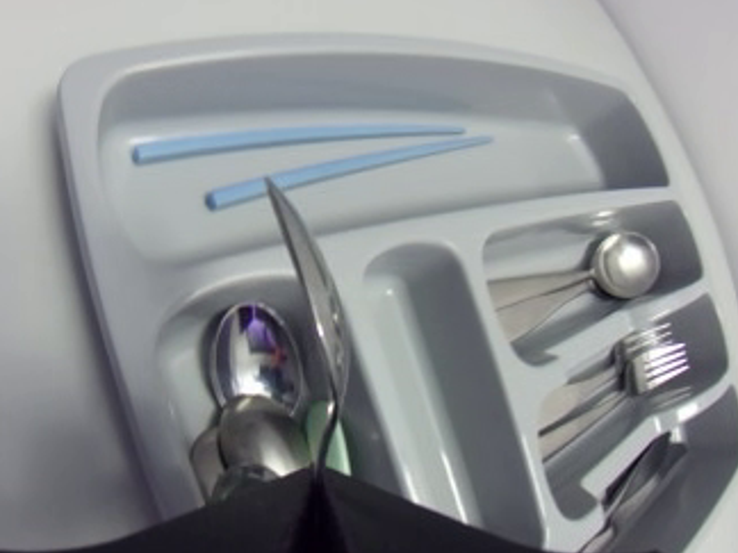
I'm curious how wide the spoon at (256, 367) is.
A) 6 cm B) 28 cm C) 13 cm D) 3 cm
D) 3 cm
